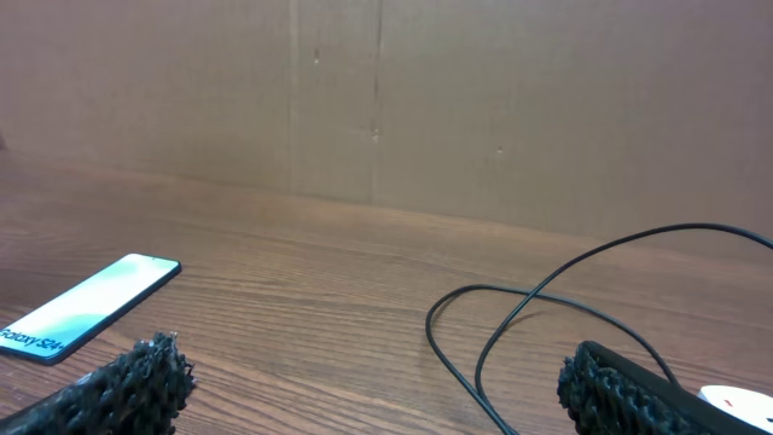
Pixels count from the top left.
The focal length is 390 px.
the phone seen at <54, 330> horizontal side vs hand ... left
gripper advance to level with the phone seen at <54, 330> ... 20 centimeters
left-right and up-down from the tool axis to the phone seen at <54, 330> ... left: 30 centimeters, then down: 17 centimeters
